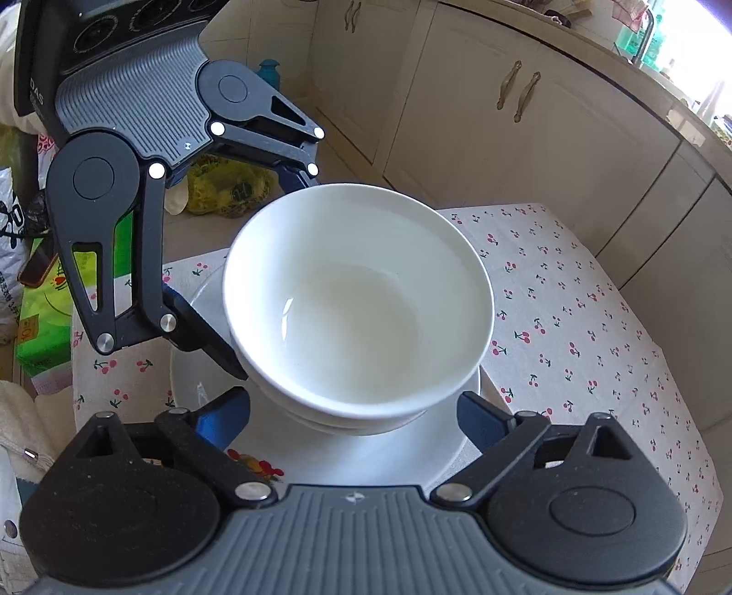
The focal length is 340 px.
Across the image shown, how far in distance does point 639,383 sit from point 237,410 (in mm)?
395

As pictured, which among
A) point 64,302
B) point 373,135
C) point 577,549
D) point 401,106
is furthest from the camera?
point 373,135

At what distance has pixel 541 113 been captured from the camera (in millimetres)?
566

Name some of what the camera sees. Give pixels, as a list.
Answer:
- green packet (44, 321)

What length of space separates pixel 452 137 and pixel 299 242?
34.10 inches

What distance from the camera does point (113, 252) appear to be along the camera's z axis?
0.103 metres

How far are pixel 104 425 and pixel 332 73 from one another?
1.589m

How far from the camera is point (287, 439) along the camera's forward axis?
6.99 inches

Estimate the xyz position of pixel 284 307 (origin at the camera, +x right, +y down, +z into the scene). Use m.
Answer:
(-0.031, -0.003, 0.151)

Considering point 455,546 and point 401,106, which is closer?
point 455,546

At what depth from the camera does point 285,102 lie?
16.6 centimetres

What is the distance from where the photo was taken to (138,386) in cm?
18.9

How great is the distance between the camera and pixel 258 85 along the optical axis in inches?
5.94

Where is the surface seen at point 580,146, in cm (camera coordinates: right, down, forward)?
(45.8, -33.9, 51.6)

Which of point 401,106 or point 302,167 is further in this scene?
point 401,106

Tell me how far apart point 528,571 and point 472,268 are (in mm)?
112

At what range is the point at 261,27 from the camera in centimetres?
111.4

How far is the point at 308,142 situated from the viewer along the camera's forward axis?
0.183 meters
